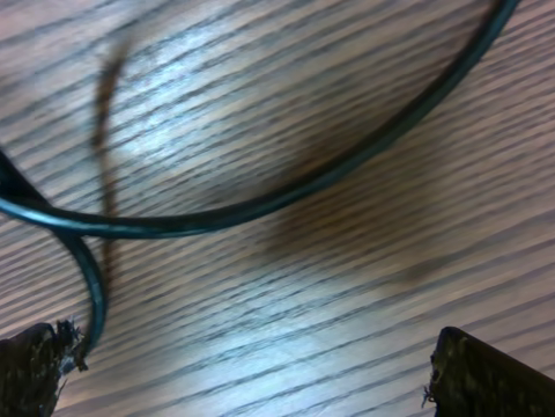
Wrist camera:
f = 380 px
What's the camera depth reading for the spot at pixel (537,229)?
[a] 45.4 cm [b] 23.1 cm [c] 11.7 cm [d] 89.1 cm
c

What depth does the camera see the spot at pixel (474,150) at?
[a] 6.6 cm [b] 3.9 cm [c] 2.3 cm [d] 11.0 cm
d

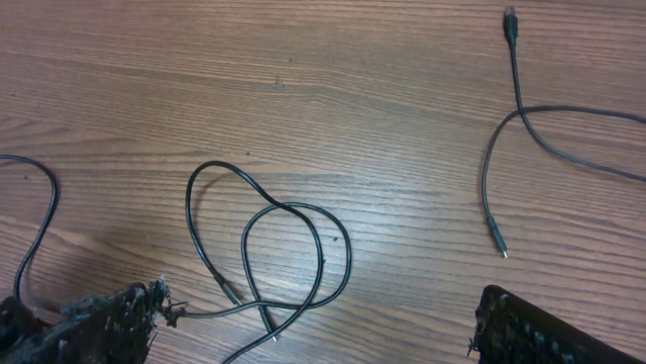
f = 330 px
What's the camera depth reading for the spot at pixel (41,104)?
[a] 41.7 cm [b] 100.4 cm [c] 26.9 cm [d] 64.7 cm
a

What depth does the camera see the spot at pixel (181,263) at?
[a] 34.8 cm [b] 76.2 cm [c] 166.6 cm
a

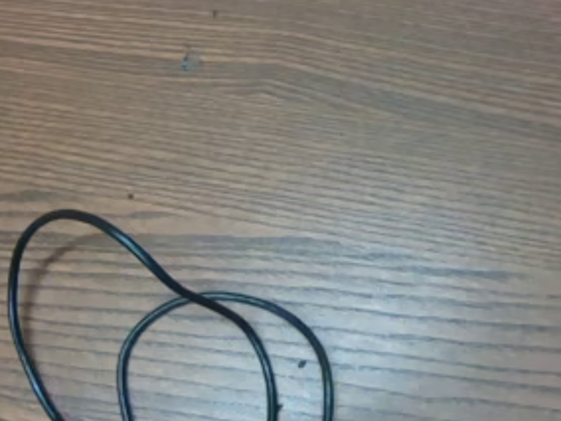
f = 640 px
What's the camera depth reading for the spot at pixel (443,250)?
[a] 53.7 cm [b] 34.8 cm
b

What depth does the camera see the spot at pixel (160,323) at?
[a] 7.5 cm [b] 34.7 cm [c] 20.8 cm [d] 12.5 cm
b

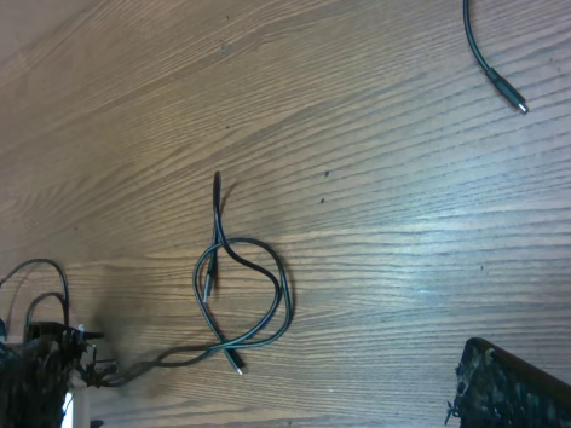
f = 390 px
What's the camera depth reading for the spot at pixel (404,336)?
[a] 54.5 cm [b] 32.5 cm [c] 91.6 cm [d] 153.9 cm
b

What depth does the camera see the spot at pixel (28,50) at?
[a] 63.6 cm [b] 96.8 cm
a

